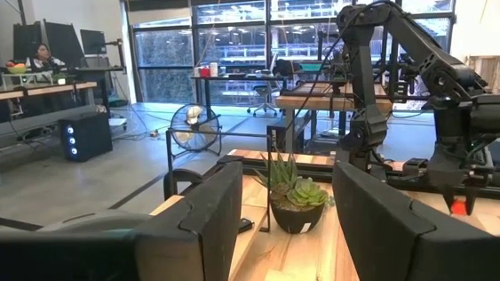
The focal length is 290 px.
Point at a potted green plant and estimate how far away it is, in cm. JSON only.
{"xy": [298, 197], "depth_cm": 50.8}
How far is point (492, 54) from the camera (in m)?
3.462
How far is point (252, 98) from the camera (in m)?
4.465
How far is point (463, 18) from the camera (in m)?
3.515
